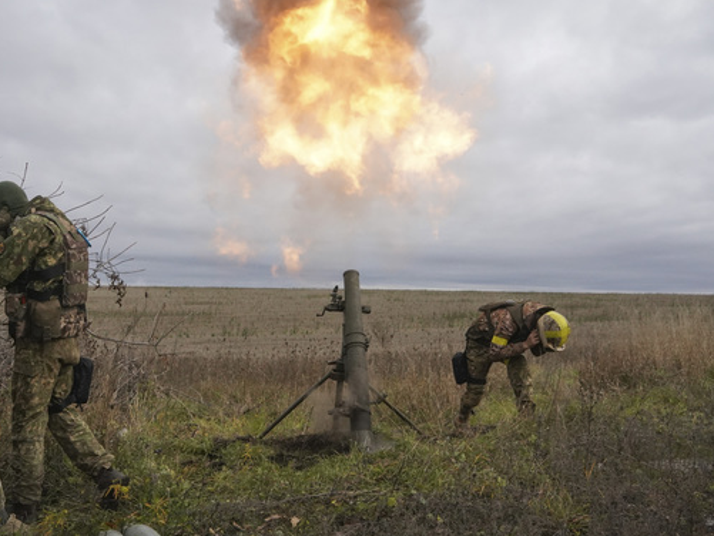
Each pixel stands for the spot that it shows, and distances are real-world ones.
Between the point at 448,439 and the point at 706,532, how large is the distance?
273 centimetres

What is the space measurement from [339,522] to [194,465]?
2.06 m

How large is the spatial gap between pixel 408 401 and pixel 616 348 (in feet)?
18.1

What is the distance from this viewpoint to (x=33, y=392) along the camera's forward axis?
443cm

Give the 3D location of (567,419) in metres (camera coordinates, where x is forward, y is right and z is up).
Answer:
(7.98, 2.82, -2.04)

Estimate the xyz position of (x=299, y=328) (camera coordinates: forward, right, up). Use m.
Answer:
(24.25, -2.40, -2.54)

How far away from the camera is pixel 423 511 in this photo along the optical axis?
16.0 ft

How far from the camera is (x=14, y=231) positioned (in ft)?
14.3

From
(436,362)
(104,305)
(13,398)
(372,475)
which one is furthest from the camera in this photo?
(104,305)

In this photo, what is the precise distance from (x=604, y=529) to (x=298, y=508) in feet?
7.85

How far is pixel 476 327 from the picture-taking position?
8.19m

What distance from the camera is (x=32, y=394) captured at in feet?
14.5

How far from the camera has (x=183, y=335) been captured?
67.5 feet

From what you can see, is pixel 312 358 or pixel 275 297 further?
pixel 275 297

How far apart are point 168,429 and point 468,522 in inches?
162

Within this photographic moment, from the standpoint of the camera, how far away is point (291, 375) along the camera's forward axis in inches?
439

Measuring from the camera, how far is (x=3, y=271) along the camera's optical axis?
4304mm

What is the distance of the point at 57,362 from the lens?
4582 mm

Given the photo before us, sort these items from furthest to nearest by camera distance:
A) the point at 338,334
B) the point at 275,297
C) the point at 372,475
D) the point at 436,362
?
1. the point at 275,297
2. the point at 338,334
3. the point at 436,362
4. the point at 372,475

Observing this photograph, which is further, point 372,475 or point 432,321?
point 432,321

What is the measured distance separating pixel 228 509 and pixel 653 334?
10.6 m

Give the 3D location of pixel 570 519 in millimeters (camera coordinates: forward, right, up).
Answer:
(4853, 1735, -2050)

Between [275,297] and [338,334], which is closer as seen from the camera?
[338,334]
